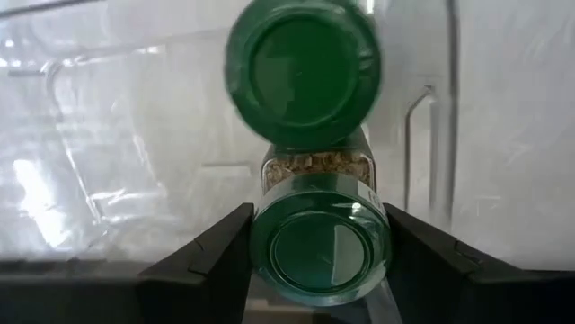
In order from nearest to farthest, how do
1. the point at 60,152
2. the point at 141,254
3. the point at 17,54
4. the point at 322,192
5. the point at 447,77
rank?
the point at 322,192 < the point at 447,77 < the point at 17,54 < the point at 60,152 < the point at 141,254

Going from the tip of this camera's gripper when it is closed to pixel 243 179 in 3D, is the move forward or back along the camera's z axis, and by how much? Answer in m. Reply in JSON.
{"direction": "forward", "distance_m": 0.108}

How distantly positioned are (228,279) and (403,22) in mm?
167

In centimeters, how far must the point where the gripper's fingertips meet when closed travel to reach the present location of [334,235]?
2.6

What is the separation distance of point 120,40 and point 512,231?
302 mm

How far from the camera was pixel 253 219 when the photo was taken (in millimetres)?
90

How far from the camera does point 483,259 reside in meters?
0.06

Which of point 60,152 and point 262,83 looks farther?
point 60,152

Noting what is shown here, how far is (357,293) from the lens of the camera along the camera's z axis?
0.296ft

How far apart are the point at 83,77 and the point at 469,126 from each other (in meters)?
0.26

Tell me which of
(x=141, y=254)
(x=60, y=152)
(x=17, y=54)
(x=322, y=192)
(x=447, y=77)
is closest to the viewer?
(x=322, y=192)

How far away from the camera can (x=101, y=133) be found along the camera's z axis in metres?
0.21

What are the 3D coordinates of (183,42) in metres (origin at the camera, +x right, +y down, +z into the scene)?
(-0.068, -0.078, 0.185)

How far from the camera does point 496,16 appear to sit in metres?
0.16

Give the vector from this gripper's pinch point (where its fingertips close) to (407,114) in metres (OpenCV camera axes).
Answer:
(0.065, -0.051, 0.077)

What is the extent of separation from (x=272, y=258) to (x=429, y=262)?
4.4 centimetres

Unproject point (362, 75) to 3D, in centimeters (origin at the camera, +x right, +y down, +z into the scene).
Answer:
(2.0, -2.5, 8.1)

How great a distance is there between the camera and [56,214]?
25.0 cm

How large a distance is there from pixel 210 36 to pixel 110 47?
0.07 meters

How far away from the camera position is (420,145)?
0.634ft

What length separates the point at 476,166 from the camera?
193mm

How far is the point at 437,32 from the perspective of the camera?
168mm

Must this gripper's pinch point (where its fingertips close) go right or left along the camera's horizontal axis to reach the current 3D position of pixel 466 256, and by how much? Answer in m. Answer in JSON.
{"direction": "right", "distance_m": 0.030}

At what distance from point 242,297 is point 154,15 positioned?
0.584 ft

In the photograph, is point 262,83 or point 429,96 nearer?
point 262,83

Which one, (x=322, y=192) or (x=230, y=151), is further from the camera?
(x=230, y=151)

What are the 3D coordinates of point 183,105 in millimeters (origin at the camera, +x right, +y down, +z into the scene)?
(-73, -41, 201)
